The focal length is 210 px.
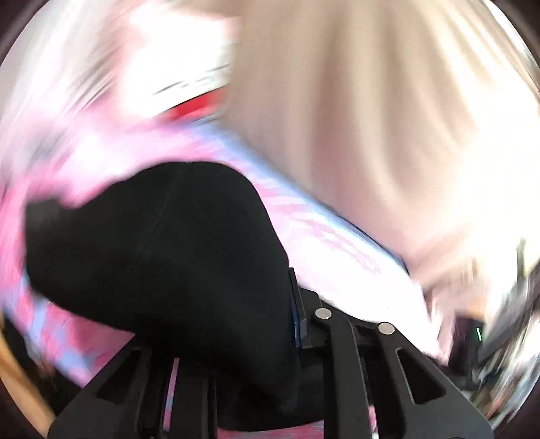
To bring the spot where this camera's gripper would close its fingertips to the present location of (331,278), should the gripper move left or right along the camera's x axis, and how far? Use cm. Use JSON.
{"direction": "right", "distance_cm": 13.7}

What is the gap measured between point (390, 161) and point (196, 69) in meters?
0.579

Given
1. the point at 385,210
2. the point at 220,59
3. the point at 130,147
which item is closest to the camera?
the point at 130,147

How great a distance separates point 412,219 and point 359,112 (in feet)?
1.322

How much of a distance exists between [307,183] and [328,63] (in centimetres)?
37.5

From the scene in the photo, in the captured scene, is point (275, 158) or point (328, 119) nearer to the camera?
point (328, 119)

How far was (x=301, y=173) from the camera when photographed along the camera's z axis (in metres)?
0.635

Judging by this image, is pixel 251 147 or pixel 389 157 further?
pixel 251 147

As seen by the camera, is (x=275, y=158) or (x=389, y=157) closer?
(x=389, y=157)

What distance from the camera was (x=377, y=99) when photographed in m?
0.404

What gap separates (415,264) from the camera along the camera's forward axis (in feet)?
2.355

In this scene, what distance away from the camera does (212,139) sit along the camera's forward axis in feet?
1.841

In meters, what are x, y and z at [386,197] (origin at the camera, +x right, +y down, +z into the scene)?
(0.357, -0.067, 0.555)

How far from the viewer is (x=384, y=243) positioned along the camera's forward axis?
2.395ft

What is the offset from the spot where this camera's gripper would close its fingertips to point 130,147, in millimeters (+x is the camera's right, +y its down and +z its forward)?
(-267, -174, 188)

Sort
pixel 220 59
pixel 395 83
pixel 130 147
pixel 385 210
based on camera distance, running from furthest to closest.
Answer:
1. pixel 385 210
2. pixel 220 59
3. pixel 395 83
4. pixel 130 147

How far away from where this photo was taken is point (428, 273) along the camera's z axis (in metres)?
0.702

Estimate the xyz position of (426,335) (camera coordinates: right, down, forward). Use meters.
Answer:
(0.572, 0.421, 0.497)

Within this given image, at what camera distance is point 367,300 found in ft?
1.446

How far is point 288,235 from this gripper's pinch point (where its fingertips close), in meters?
0.310

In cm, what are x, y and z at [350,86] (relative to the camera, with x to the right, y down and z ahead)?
(20.3, -32.9, 40.7)

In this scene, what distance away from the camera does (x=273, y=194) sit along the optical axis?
1.773 ft

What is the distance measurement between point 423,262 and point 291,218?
2.167 feet

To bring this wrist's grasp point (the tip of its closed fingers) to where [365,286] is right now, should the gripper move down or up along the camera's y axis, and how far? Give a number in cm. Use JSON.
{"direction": "down", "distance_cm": 14.2}

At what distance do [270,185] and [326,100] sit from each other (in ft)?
0.919

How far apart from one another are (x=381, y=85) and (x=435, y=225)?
1.727 ft

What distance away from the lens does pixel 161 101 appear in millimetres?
402
